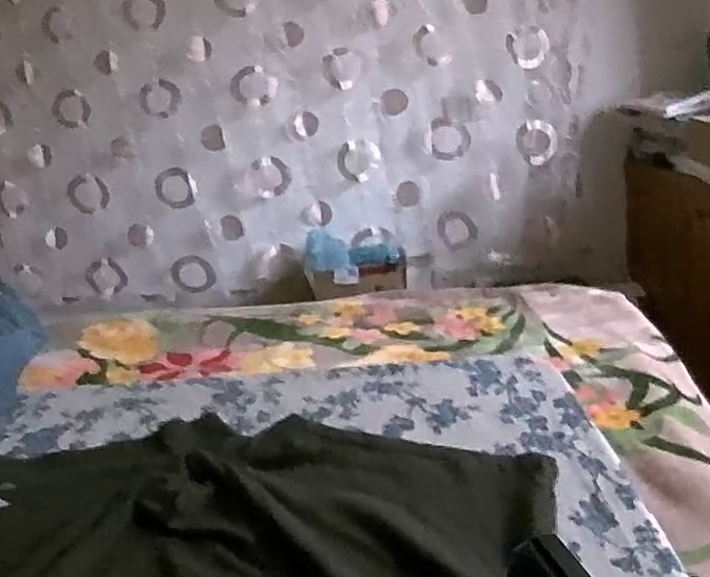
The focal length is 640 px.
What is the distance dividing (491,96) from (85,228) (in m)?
1.419

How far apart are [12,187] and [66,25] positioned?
60.7 cm

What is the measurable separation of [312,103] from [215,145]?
33.9 cm

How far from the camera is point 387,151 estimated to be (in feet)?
6.738

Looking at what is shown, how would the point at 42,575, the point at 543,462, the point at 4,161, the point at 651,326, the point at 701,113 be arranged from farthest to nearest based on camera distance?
the point at 4,161, the point at 701,113, the point at 651,326, the point at 543,462, the point at 42,575

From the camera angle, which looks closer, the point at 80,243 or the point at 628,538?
the point at 628,538

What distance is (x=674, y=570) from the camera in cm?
24.2

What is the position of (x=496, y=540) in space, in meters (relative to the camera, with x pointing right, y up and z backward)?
(0.069, -0.114, -0.280)

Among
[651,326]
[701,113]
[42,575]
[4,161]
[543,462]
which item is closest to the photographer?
[42,575]

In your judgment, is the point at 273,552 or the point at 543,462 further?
the point at 543,462

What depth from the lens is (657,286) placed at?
188.2 cm

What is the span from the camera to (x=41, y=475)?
0.347 metres

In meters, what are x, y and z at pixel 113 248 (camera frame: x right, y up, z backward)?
(-0.819, 0.147, -2.106)

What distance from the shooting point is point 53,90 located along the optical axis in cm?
193.9

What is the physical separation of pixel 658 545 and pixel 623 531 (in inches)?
0.76

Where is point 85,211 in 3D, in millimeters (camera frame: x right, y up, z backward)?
(-908, 280, -2066)

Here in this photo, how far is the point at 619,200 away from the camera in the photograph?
2.050 metres

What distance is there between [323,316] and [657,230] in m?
1.153

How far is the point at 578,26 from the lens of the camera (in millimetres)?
1913

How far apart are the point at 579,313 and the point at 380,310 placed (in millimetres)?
425

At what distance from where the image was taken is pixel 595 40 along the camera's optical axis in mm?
1925

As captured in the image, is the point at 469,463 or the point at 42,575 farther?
the point at 469,463

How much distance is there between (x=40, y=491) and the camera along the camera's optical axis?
1.083 ft
